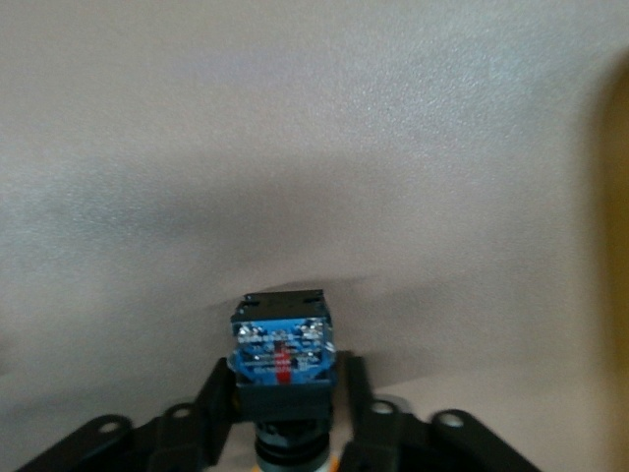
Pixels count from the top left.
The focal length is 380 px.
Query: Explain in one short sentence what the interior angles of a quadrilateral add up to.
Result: The interior angles of a quadrilateral add up to 360 degrees.
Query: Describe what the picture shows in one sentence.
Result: Black gripper fingers hold a small black part with a shiny blue section and a red mark, in front of a plain greyish surface with a blurry brownish-yellow edge on the right.
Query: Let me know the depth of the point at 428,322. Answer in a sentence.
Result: The distance between the lens and the point at 428,322 is 6.0 in.
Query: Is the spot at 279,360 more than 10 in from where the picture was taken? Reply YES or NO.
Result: NO.
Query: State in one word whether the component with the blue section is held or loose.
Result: Held
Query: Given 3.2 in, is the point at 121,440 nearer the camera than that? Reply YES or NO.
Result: NO.
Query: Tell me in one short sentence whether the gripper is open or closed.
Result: The gripper is closed around a black and blue component.
